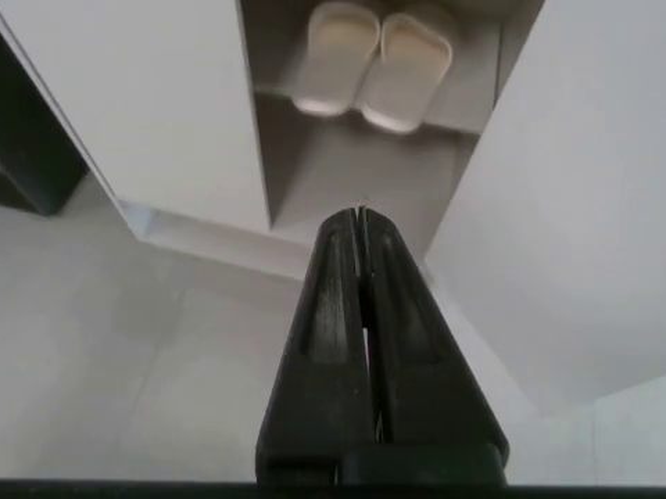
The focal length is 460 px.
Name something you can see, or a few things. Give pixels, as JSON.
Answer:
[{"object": "open door", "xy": [634, 180]}]

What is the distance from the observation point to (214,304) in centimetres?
82.6

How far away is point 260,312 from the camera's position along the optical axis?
813 millimetres

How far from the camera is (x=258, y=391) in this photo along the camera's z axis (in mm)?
753

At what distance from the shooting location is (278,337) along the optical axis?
2.606 feet

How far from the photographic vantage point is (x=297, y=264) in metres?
0.80
